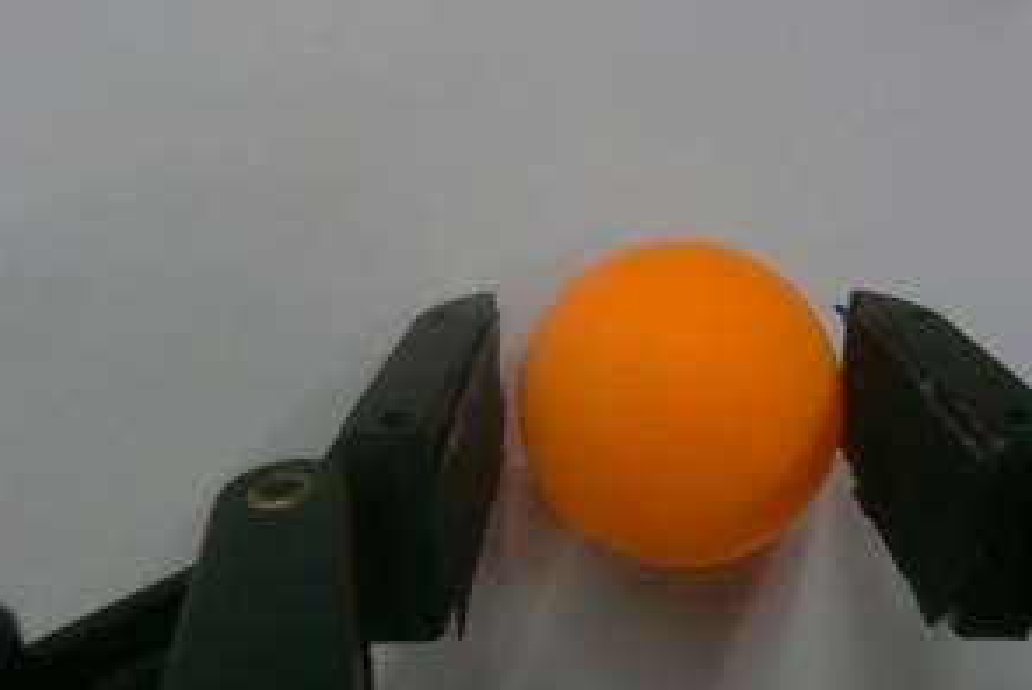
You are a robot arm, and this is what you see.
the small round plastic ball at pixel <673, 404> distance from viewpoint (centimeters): 7.5
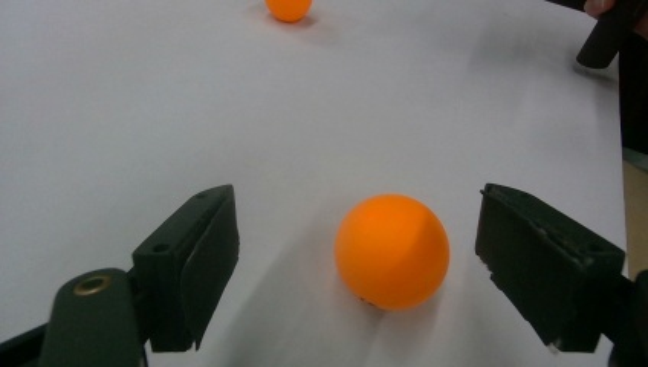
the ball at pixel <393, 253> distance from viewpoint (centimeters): 10.5
